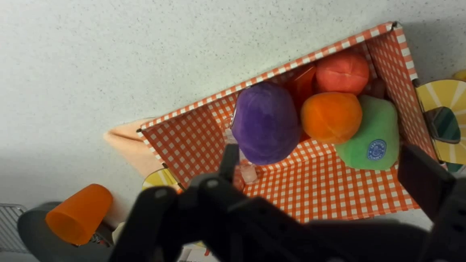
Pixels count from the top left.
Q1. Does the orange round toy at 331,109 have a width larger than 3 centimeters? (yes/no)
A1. Yes

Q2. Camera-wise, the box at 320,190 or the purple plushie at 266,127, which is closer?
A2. purple plushie

